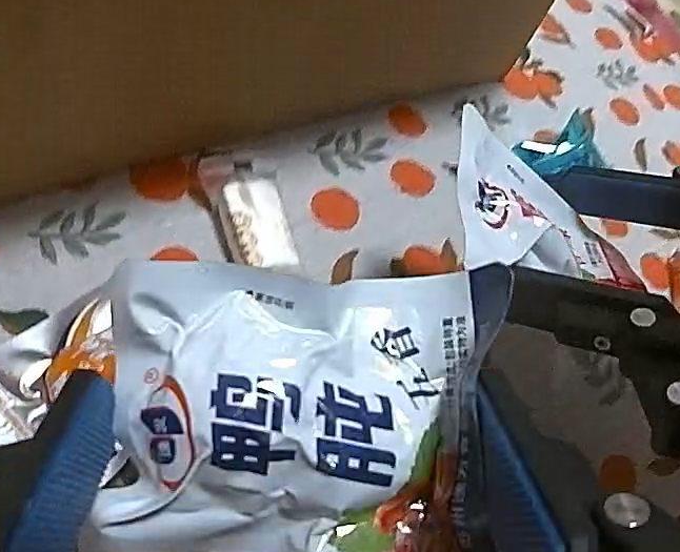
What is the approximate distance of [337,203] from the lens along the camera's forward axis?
0.274 meters

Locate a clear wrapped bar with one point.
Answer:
[254,218]

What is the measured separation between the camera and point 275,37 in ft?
0.714

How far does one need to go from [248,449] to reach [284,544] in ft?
0.069

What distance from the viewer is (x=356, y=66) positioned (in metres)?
0.260

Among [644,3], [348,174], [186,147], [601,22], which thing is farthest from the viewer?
[644,3]

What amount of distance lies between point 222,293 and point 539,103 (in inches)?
10.88

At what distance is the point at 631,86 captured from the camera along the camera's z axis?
0.370 meters

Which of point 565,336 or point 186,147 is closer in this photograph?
point 565,336

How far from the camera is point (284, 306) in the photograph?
120mm

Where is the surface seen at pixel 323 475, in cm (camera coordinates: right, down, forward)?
(-0.2, 3.5, 10.9)

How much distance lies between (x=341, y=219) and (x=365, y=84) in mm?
62

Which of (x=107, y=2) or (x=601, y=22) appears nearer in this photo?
(x=107, y=2)

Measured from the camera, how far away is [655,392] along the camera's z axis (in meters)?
0.140

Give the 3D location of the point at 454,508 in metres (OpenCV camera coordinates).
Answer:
(0.021, 0.043, 0.112)

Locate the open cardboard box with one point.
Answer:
[191, 34]

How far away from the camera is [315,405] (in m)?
0.113

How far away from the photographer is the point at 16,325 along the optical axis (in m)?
0.214
